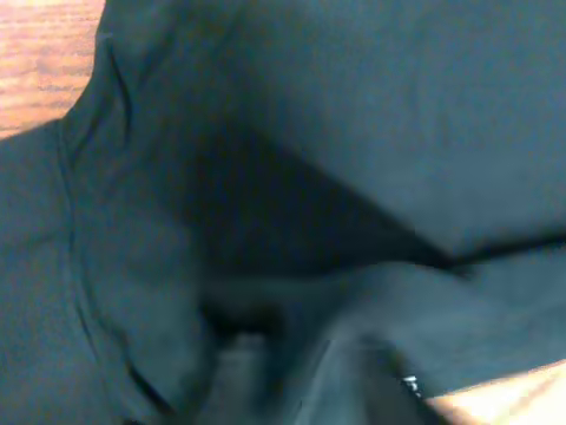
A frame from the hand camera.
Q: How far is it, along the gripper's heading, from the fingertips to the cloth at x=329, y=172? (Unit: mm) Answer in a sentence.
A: Along the tool axis, the cloth sits beyond the tool tip by 141 mm.
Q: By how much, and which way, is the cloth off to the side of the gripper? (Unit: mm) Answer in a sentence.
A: Measured left/right from the fingertips, the cloth sits 15 mm right.
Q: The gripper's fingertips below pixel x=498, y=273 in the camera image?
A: Yes.
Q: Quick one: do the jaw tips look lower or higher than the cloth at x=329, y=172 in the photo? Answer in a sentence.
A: In the photo, the jaw tips appear lower than the cloth at x=329, y=172.
